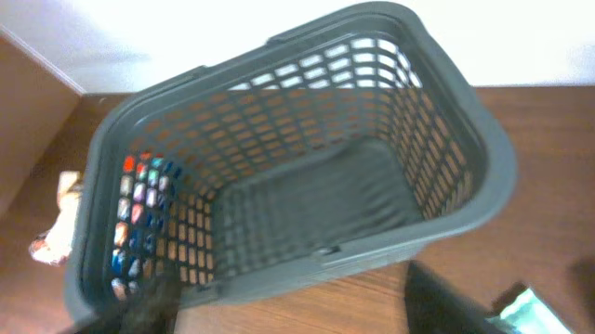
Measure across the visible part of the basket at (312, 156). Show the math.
Actual size ≈ 43.2 cm
Opposite edges: (72, 255), (474, 94)
Size in pixels = √((474 - 72)² + (255 - 94)²) = 433 px
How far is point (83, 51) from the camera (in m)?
0.81
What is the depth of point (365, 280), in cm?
48.2
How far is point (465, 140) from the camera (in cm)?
27.3
